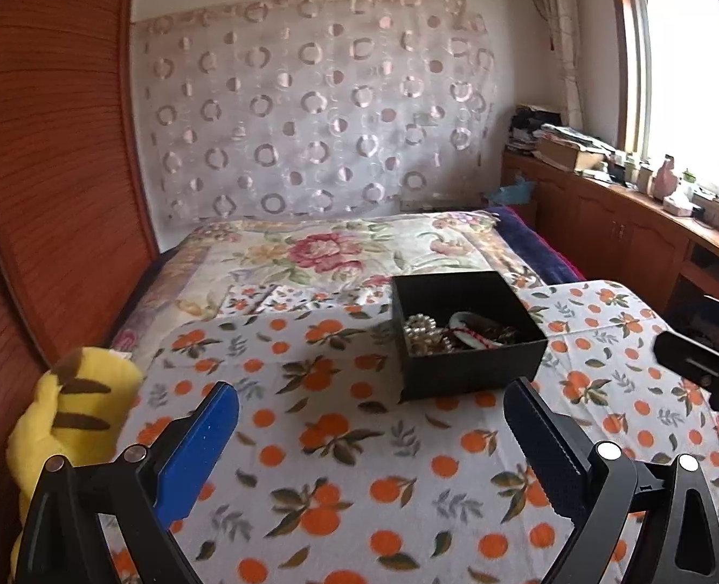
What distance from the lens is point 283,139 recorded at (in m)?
1.89

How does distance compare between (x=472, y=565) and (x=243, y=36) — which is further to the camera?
(x=243, y=36)

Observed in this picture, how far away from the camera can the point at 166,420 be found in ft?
0.88

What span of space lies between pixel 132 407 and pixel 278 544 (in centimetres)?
21.7

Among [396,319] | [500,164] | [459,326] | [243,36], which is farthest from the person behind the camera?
[500,164]

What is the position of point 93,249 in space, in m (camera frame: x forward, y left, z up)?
(0.757, 0.806, 0.127)

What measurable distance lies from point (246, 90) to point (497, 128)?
1.70 m

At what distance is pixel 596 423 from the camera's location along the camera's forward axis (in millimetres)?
233

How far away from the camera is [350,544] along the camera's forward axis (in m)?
0.18

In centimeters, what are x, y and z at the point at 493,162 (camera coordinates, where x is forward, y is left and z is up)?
(210.2, -95.4, 92.7)

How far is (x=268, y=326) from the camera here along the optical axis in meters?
0.39

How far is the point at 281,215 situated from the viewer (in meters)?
2.14

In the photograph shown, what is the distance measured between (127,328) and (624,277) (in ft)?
6.37

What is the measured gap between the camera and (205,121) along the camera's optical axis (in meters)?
1.74

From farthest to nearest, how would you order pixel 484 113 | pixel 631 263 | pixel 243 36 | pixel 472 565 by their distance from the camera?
1. pixel 484 113
2. pixel 243 36
3. pixel 631 263
4. pixel 472 565

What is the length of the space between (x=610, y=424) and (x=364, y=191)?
2.09 meters

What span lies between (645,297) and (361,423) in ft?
4.95

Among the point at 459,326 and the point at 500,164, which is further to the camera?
the point at 500,164

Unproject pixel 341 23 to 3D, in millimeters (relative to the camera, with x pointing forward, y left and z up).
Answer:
(1540, 126, 1645)

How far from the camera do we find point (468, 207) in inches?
87.13

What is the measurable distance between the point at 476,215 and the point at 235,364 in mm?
1414

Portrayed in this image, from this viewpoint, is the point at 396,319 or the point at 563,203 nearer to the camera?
the point at 396,319

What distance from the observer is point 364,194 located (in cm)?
215.4
